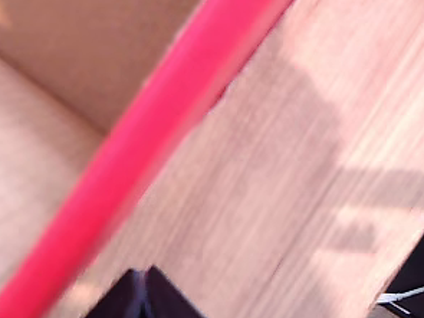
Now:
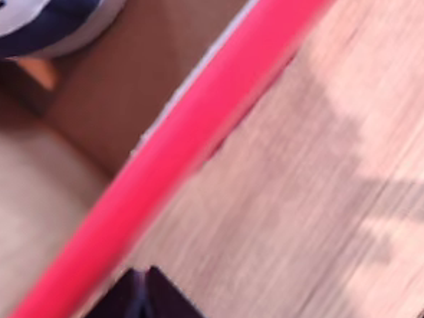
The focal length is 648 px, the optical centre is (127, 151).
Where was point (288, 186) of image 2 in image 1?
[256, 155]
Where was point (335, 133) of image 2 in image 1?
[302, 100]
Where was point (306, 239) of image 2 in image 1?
[275, 208]
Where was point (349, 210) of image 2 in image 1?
[317, 178]
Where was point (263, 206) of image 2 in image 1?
[232, 175]
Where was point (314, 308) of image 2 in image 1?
[282, 276]
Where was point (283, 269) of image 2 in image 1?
[252, 238]
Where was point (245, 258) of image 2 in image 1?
[214, 228]
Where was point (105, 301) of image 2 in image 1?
on the gripper
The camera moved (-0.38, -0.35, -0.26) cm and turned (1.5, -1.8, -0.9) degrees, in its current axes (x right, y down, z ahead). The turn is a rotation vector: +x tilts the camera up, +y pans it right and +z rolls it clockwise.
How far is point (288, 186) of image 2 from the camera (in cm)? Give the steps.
In image 1: (256, 155)
Lens distortion: small
With the camera's turn undone = (256, 155) rotated by (-1.5, 1.8, 0.9) degrees = (277, 174)
Disparity in y = 174 - 186 = -12 px
Pixels from centre = 174 - 151 = 23 px
Depth = (focal length · move down - pixels from centre · move ahead) / disparity = (648 · (-0.35) - 23 · (-0.26)) / (-12) = (-226.8 - (-5.98)) / (-12) = -220.82 / (-12) = 18.4 cm
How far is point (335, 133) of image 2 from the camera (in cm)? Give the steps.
In image 1: (302, 100)
Lens distortion: small
With the camera's turn undone = (302, 100) rotated by (-1.5, 1.8, 0.9) degrees = (324, 120)
Disparity in y = 120 - 133 = -13 px
Pixels from centre = 120 - 151 = -31 px
Depth = (focal length · move down - pixels from centre · move ahead) / disparity = (648 · (-0.35) - (-31) · (-0.26)) / (-13) = (-226.8 - 8.06) / (-13) = -234.86 / (-13) = 18.1 cm
